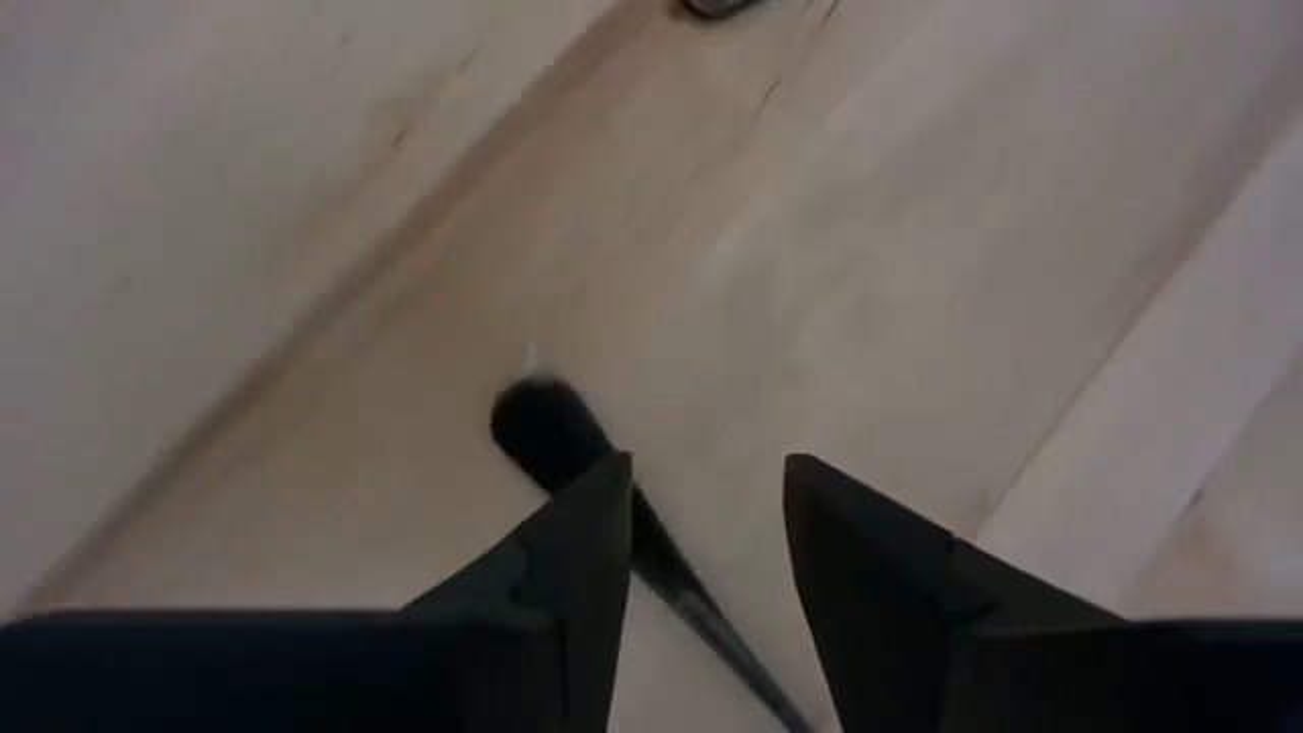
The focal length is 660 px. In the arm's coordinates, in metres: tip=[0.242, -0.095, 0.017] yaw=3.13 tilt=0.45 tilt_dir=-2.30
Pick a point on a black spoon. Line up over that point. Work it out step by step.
Black spoon: pixel (550, 436)
Where the gripper would land: (678, 469)
Gap right in the image ≈ -0.025 m
Gap up in the image ≈ 0.008 m
Image right, in the arm's axes = (cos(yaw), sin(yaw)) = (cos(3.13), sin(3.13)) = (-1.000, 0.012)
Image up, in the arm's axes = (-sin(yaw), cos(yaw)) = (-0.012, -1.000)
Move = gap right · image right + gap up · image up = -0.025 · (-1.000, 0.012) + 0.008 · (-0.012, -1.000) = (0.025, -0.008) m
New position = tip + move = (0.242, -0.095) + (0.025, -0.008) = (0.267, -0.103) m
Distance to move = √(0.025² + (-0.008)²) = 0.026 m
Lined up already (within 0.02 m)? 0.026 ≥ 0.02, so no
